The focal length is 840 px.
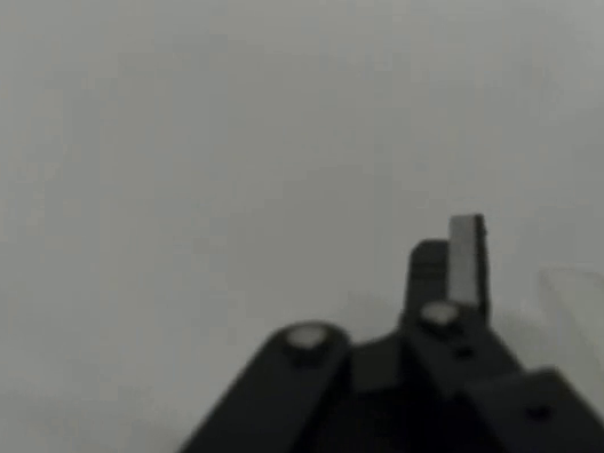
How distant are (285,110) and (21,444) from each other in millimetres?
96

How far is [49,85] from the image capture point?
18.7 centimetres

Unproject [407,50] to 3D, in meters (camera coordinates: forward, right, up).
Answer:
(0.191, 0.024, 0.041)

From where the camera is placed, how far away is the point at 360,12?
188 mm

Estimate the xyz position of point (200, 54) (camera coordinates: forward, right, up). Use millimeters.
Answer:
(187, -21, 37)

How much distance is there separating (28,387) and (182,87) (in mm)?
76

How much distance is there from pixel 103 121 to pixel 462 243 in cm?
8.5

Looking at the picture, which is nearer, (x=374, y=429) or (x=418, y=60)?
(x=374, y=429)

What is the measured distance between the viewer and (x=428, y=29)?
19.0 cm

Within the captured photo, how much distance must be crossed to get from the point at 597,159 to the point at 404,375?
109 mm

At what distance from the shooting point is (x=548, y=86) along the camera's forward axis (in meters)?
0.197

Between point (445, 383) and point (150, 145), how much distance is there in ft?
0.348

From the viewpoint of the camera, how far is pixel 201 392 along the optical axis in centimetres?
21.0

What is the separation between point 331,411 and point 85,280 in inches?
3.98

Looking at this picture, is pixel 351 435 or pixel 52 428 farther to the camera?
pixel 52 428

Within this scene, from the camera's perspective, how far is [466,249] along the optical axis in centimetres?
14.6

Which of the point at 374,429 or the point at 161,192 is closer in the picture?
the point at 374,429

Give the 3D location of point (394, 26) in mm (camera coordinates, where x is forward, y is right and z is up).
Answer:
(189, 21, 46)

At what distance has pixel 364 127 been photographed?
195mm

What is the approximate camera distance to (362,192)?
0.200m

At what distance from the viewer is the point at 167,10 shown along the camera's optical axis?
0.604ft
